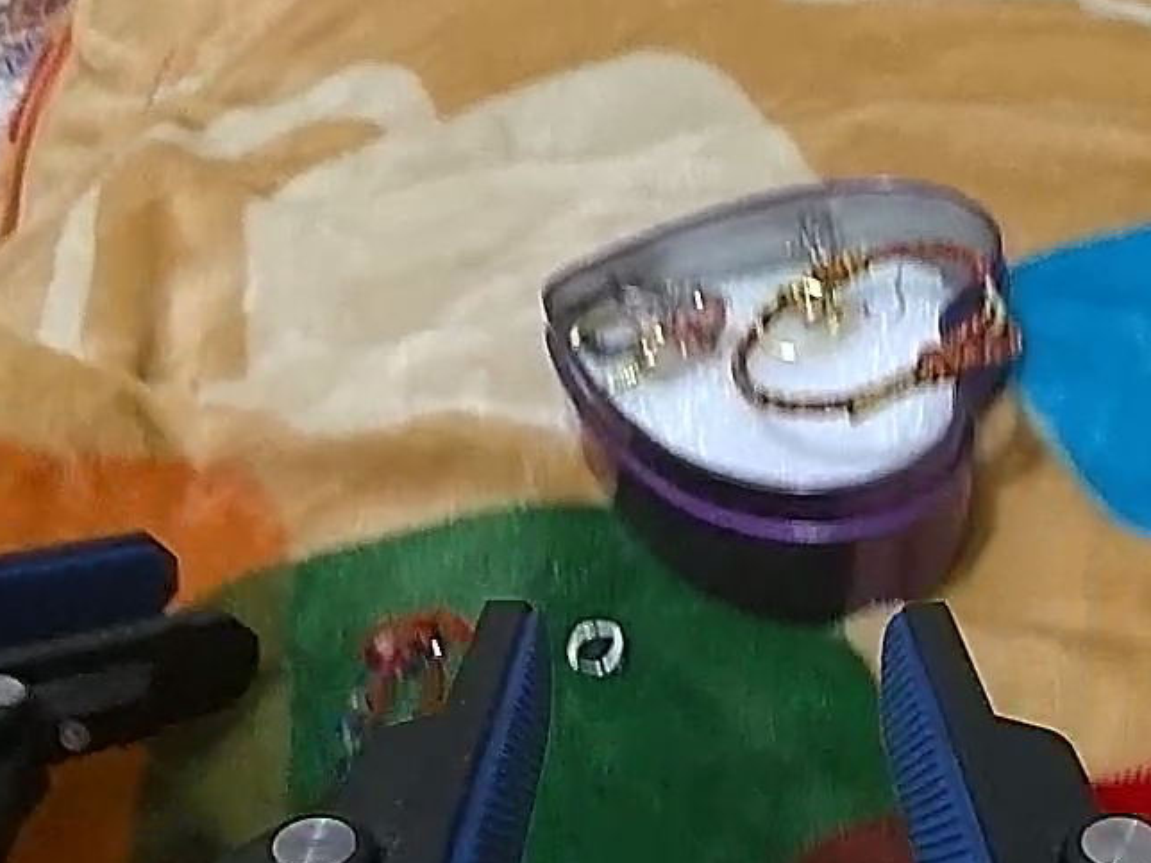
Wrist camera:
If something struck the purple heart-shaped jewelry box at (790, 417) on its right as seen in the photo, would the purple heart-shaped jewelry box at (790, 417) move toward the middle or the edge of the frame?
the middle
Which side border of the image, right or left, has less space between it and the purple heart-shaped jewelry box at (790, 417)?
right
